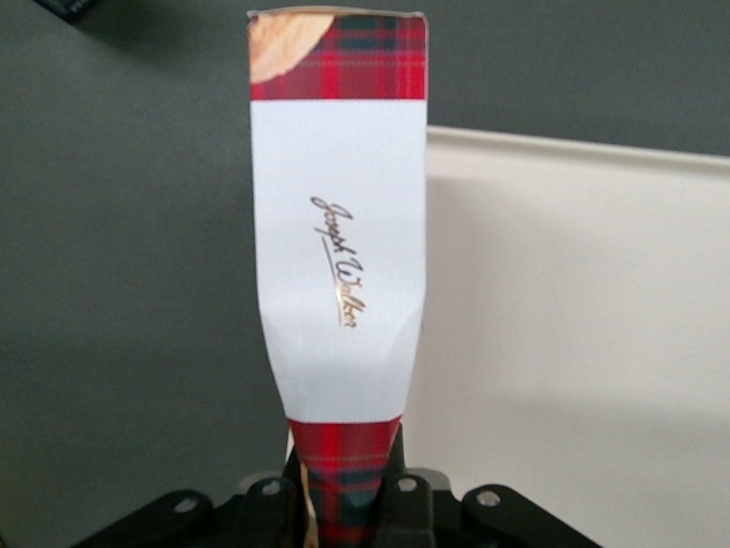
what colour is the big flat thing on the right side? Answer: it's an off-white, creamy colour.
How far is the spot at pixel <642, 151> from me, looking through this camera? Answer: 25.0 centimeters.
Estimate the camera's range to the red cookie box @ <339, 268>. Answer: 11.6 centimeters.
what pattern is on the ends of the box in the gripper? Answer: a tartan plaid
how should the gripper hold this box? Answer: grip it gently so the cardboard doesn't get crushed.
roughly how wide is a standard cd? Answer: about 12 cm
